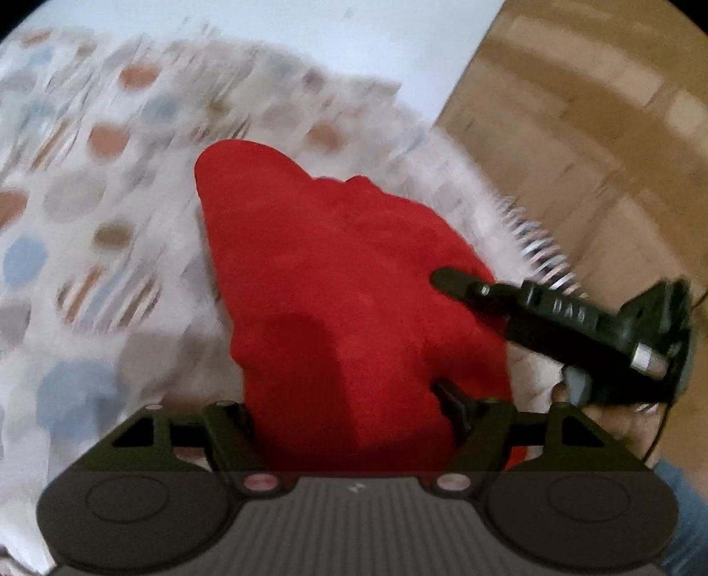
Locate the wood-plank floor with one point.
<575, 111>

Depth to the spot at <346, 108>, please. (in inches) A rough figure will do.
approx. 20 inches

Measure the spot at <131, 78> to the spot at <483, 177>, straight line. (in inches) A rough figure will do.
approx. 48 inches

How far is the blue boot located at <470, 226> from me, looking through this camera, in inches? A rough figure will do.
I can't find the blue boot in this picture.

